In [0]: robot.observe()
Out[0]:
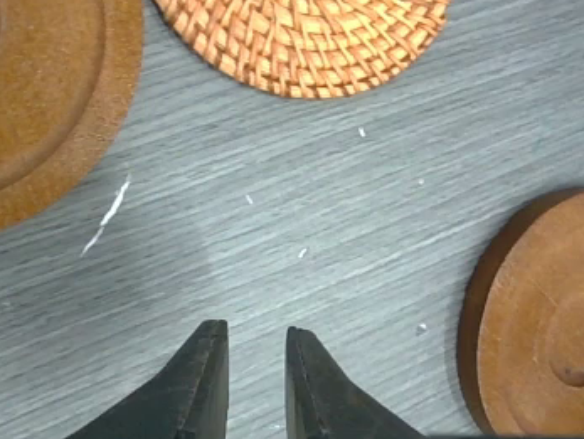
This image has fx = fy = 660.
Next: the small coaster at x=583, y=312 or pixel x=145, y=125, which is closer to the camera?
pixel x=145, y=125
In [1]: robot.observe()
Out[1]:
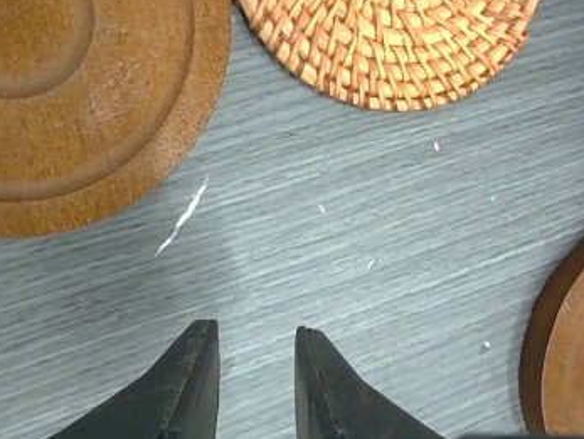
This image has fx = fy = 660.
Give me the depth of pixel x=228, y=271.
19.1 cm
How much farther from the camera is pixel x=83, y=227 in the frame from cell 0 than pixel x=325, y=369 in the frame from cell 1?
6.8 cm
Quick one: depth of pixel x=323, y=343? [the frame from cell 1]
12.7 cm
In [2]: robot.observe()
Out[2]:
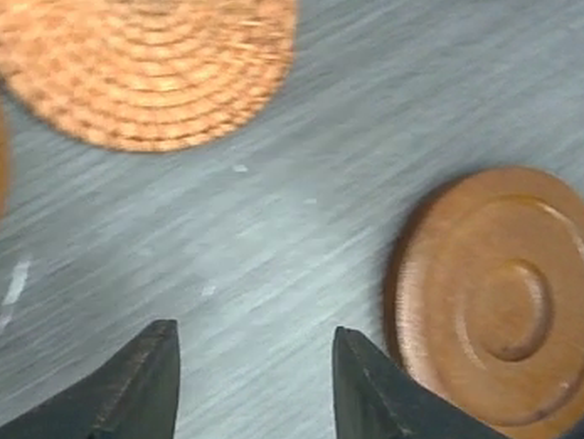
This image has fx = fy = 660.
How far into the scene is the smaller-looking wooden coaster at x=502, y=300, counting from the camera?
25.9 cm
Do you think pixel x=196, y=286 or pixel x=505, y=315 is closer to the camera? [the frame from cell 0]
pixel x=196, y=286
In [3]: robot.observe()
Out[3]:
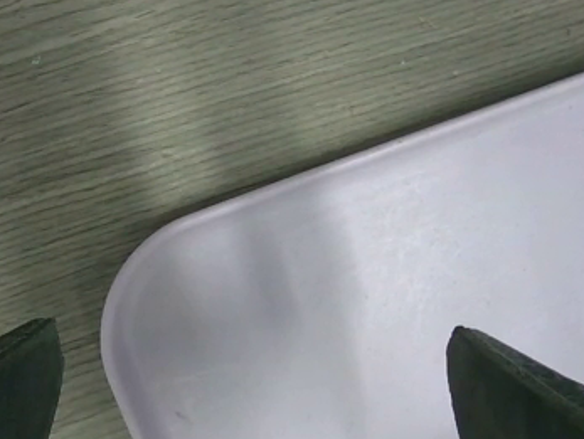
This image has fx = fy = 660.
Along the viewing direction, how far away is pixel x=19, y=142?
17.1 cm
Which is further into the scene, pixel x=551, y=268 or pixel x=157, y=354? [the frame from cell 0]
pixel x=551, y=268
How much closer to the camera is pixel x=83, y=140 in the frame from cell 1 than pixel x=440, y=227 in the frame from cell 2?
7.8 cm
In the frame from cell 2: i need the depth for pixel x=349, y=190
24.1 cm
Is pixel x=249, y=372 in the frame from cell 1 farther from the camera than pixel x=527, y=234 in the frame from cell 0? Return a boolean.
false
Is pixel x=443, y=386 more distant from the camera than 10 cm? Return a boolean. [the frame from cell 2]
true
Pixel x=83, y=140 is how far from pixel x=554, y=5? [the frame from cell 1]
15.6 cm
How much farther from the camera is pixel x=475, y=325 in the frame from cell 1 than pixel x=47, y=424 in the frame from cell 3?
8.8 cm
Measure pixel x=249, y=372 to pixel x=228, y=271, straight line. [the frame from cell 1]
3.2 cm
